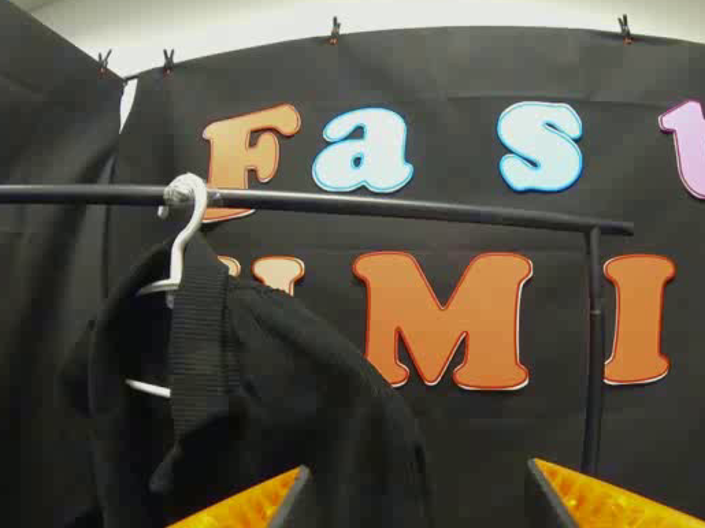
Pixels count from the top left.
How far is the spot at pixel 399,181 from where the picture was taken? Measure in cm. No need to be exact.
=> 100
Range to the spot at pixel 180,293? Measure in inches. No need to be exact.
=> 11
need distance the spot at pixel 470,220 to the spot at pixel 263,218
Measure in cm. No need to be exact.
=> 74
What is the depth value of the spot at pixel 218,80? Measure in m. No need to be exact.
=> 1.27
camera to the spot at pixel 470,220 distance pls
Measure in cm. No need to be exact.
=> 42
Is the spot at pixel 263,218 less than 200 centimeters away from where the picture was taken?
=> Yep.
